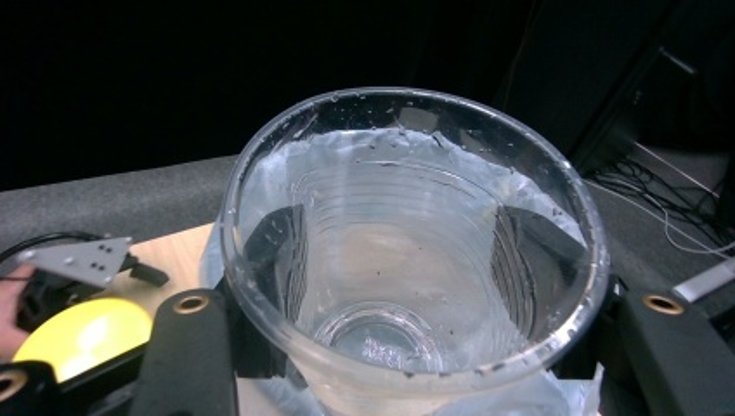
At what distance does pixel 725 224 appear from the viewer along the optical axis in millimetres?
1721

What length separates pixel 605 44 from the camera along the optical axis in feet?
4.177

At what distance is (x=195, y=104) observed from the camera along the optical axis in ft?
4.107

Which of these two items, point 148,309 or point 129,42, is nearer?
point 148,309

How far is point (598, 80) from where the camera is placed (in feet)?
4.417

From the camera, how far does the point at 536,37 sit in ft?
4.528

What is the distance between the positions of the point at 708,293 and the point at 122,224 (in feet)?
7.096

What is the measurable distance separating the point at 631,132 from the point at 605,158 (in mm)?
159

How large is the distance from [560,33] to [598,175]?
2.820ft

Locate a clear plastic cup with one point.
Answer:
(408,243)

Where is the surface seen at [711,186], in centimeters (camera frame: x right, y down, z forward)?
(167.6, -10.3, 182.0)

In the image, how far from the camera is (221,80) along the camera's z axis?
122.4cm

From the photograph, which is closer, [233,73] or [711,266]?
[233,73]

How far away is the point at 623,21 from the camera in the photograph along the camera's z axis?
121.2 centimetres

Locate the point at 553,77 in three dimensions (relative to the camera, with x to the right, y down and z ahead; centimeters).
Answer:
(71.2, -49.7, 142.7)

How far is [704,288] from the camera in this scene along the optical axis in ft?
4.680

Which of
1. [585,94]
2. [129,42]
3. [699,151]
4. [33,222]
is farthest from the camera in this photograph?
[699,151]

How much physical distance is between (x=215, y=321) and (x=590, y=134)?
1711mm
